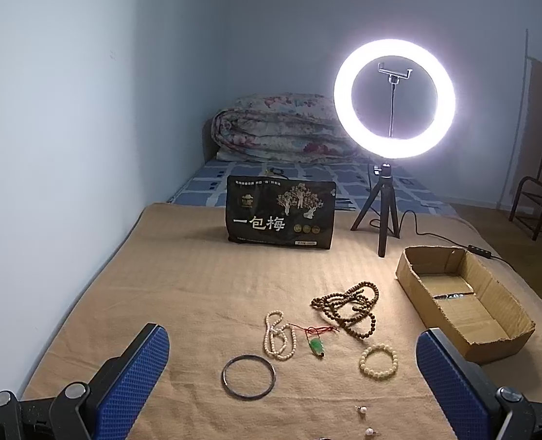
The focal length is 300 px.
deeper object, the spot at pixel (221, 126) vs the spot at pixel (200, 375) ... spot at pixel (221, 126)
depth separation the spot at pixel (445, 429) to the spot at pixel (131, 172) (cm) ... 44
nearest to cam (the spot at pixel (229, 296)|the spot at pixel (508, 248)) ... spot at pixel (229, 296)
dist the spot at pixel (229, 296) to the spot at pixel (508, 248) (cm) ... 169
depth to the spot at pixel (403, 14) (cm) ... 142
